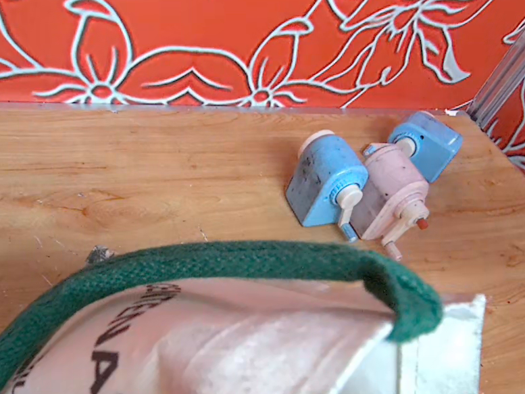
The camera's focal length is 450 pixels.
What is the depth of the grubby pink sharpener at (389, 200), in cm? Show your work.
True size ≈ 6.6 cm
Endpoints: (363, 195), (428, 209)
Apparent size = sqrt((428 - 363)^2 + (209 - 195)^2) = 66 px
Depth = focal length * true size / apparent size = 450 * 6.6 / 66 = 45.0 cm
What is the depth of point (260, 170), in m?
0.559
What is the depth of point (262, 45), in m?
0.596
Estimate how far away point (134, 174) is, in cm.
49.9
